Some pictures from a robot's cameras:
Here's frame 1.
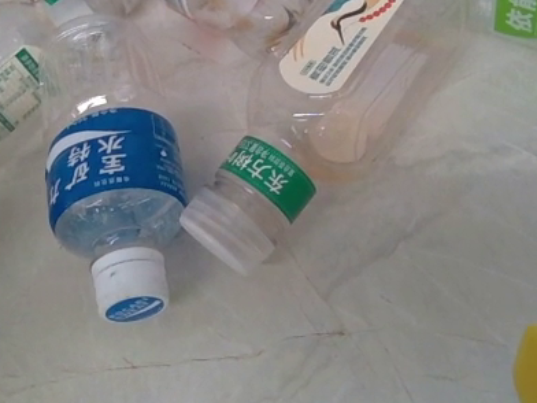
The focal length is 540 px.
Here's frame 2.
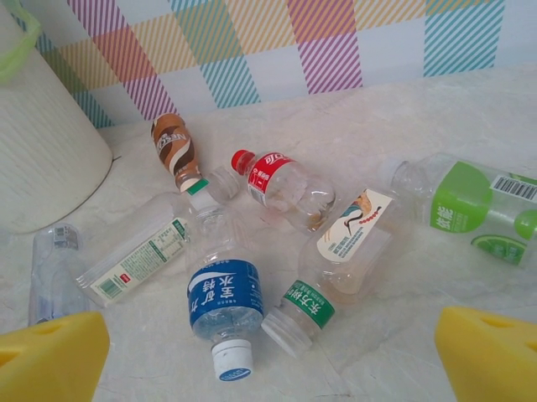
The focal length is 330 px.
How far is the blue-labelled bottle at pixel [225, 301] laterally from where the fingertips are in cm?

Left 3 cm.

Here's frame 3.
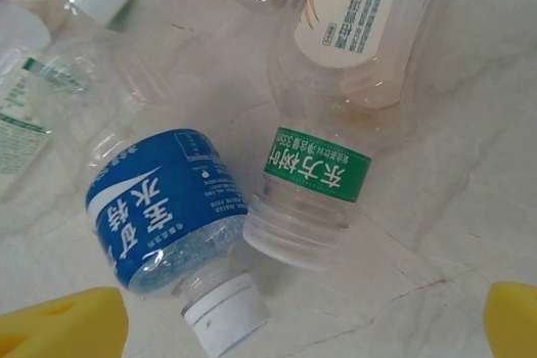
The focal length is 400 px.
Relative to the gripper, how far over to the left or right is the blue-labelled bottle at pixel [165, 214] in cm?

Left 5 cm.

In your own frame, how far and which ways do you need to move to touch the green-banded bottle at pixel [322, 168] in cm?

Right 1 cm; up 0 cm; forward 6 cm.

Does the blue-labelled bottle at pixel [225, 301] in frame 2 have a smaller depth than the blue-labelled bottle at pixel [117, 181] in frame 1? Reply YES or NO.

NO.

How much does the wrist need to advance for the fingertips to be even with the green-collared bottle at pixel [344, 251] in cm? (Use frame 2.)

Around 15 cm.

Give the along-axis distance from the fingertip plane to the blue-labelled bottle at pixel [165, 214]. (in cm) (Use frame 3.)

Around 6 cm.

